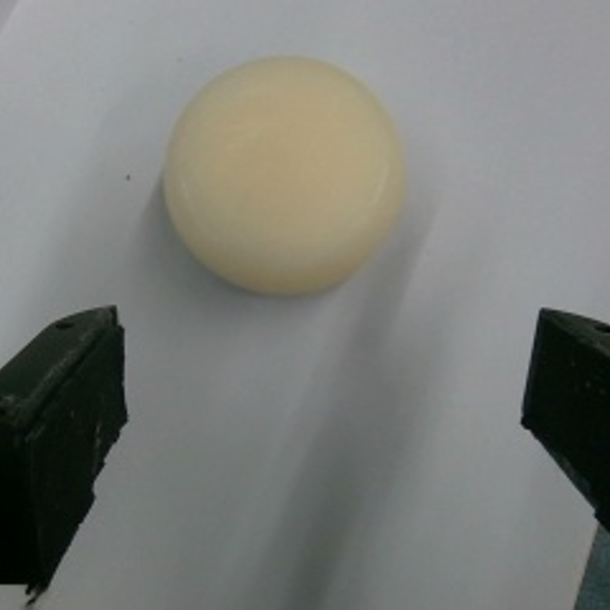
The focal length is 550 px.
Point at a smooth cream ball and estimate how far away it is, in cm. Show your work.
Location: (283, 161)
Endpoints: (163, 176), (402, 176)
Size in the image = 402 − 163 = 239 px
Physical size ≈ 6.6 cm
Depth = focal length × physical size ÷ size in the image = 550 × 6.6 ÷ 239 = 15.2 cm
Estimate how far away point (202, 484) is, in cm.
17.1
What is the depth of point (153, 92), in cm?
19.1
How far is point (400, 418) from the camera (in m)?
0.169
